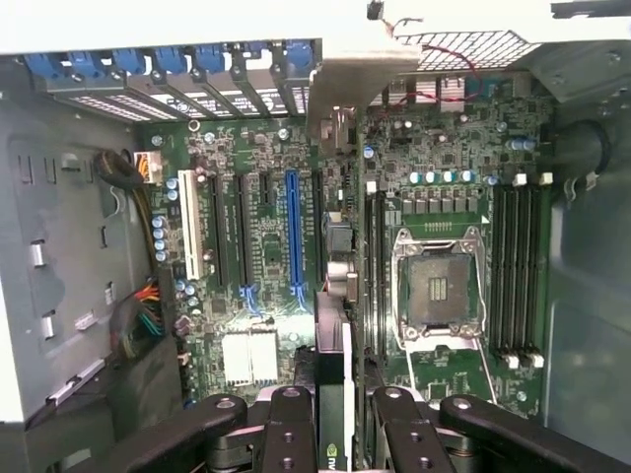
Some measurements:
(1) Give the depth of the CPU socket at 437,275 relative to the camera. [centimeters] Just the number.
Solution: 31.6
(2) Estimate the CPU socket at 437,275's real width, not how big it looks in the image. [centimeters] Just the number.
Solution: 7.4
